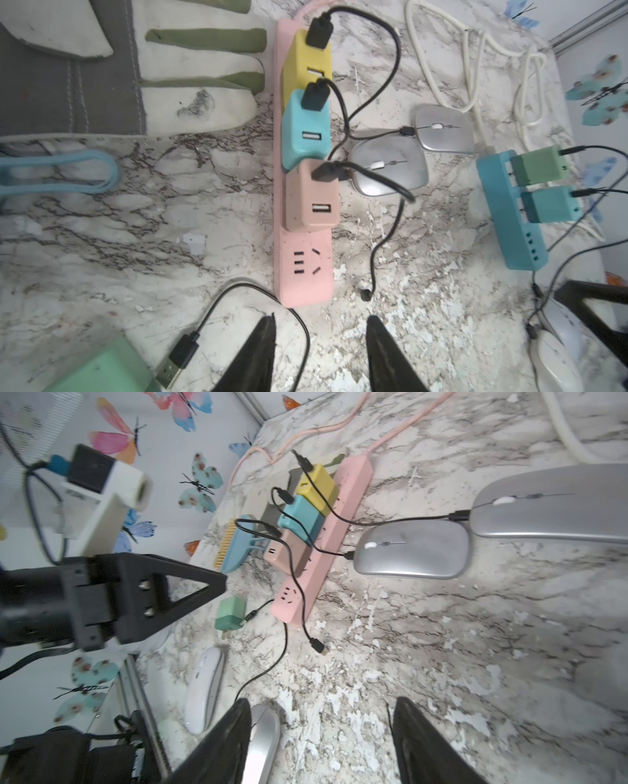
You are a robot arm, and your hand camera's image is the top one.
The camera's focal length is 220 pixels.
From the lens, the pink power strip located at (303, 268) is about 16.9 centimeters away.
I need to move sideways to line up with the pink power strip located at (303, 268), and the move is 1.0 centimeters left.
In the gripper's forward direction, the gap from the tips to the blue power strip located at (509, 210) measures 20.5 centimeters.
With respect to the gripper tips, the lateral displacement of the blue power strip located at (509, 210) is 26.8 centimeters right.
